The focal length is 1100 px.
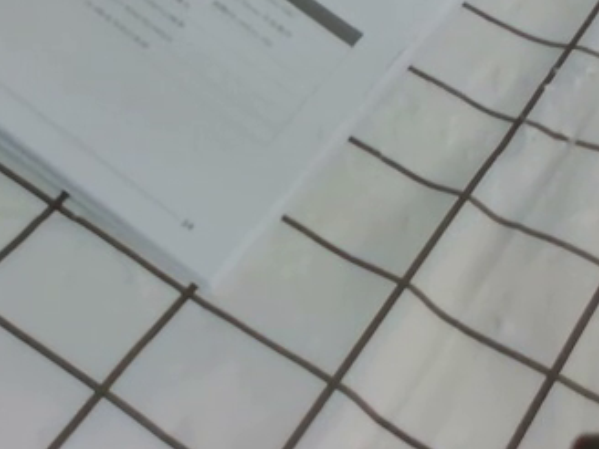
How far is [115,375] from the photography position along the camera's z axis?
28.9 centimetres

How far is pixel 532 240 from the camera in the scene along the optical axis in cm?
33.5

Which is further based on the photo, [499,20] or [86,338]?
[499,20]

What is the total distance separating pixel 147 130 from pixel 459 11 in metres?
0.125

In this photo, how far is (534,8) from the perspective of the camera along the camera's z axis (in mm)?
395

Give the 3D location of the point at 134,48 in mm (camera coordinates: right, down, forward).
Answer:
(-51, -55, 342)

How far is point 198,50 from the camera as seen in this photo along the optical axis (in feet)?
1.144

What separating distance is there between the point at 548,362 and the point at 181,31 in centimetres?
15.0

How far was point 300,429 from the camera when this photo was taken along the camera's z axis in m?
0.290

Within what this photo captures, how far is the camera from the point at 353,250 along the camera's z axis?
12.77 inches

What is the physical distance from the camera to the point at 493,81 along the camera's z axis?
373 mm

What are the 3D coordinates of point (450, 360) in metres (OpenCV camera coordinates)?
(0.041, 0.037, 0.309)

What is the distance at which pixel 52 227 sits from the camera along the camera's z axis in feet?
1.016

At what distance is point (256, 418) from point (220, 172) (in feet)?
0.256

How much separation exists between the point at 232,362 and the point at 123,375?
3.0 cm

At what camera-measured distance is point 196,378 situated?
0.959 feet

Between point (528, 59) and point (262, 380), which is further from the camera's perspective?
point (528, 59)

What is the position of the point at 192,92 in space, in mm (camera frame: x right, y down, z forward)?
(-33, -41, 340)

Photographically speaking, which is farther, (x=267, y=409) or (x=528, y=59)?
(x=528, y=59)

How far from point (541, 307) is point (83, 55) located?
0.508 feet

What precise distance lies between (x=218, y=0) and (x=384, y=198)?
0.087 m
